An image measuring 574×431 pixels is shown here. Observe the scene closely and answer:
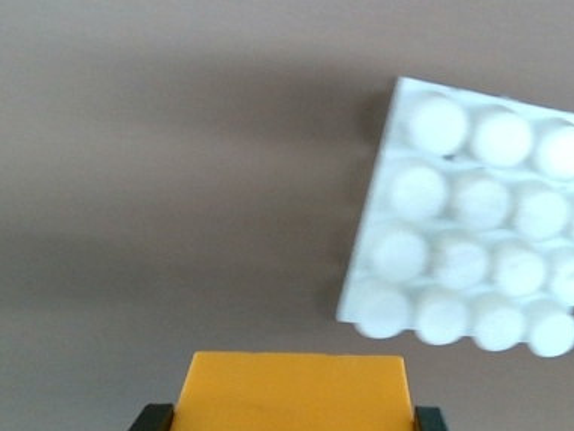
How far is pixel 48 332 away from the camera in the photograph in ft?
0.99

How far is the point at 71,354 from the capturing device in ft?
1.01

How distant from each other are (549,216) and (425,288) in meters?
0.07

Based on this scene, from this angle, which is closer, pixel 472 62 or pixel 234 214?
pixel 472 62

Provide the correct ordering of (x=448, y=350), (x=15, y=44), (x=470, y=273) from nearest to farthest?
1. (x=15, y=44)
2. (x=470, y=273)
3. (x=448, y=350)

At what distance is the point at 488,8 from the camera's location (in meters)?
0.25

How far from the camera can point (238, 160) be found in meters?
0.27

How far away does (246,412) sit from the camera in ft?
0.49

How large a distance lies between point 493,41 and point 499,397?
20.8 centimetres

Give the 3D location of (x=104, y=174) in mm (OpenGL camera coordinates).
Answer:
(-82, 19, -271)

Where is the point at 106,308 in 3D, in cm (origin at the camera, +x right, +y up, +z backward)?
(-8.9, -4.6, -29.8)

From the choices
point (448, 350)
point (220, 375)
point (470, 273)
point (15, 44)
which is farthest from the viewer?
point (448, 350)

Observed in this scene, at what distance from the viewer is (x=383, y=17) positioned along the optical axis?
25.2cm

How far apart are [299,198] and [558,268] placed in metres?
0.14

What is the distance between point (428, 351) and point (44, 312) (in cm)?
20.3

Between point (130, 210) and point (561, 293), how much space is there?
0.712ft

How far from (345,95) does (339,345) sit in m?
0.14

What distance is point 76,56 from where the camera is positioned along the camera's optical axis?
25.1 cm

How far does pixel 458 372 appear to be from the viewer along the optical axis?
1.086 ft

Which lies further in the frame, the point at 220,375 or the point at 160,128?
the point at 160,128

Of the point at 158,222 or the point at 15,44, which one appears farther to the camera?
the point at 158,222

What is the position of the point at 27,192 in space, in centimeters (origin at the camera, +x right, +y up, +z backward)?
(-11.6, 1.1, -27.2)

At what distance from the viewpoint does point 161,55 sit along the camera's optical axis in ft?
0.83
